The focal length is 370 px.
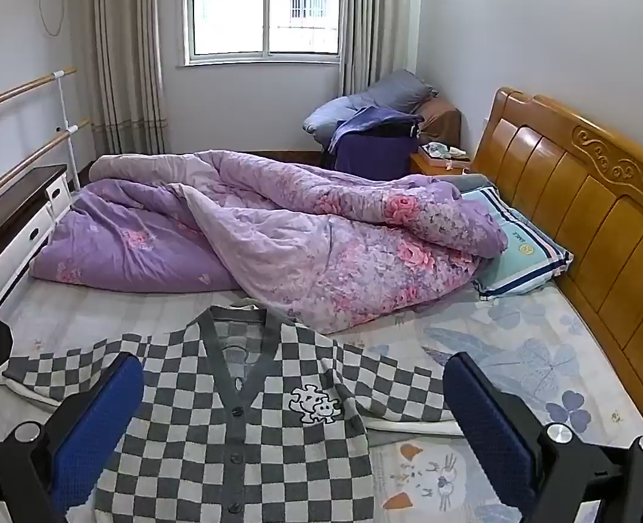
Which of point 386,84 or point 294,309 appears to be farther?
point 386,84

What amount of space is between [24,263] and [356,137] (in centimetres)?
224.8

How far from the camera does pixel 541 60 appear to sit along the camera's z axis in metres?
1.376

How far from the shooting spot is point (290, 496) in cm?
62.1

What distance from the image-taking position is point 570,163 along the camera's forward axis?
1.192 m

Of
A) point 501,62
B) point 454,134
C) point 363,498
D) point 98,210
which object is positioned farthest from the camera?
point 454,134

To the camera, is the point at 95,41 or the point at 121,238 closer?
the point at 121,238

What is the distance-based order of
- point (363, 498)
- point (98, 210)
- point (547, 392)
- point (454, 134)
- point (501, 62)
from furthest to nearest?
point (454, 134) → point (501, 62) → point (98, 210) → point (547, 392) → point (363, 498)

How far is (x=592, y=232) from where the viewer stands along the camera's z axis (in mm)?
1056

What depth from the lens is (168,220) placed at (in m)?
1.273

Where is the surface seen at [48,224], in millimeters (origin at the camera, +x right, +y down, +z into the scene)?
(-1837, -242, 1985)

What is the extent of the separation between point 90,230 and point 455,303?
4.324 feet

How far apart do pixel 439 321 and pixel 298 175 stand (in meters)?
0.770

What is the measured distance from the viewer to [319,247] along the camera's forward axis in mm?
1128

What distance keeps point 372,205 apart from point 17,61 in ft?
8.792

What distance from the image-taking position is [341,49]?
2885 millimetres

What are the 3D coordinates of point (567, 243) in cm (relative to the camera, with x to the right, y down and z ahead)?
(94.8, -6.1, 118.8)

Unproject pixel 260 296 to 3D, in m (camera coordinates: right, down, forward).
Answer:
(-0.176, 0.102, 1.058)

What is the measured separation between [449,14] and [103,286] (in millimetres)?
2872

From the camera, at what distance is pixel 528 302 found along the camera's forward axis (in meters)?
1.157

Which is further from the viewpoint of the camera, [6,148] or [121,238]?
[6,148]

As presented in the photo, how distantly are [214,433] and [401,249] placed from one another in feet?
2.422

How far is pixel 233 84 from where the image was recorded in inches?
118.85
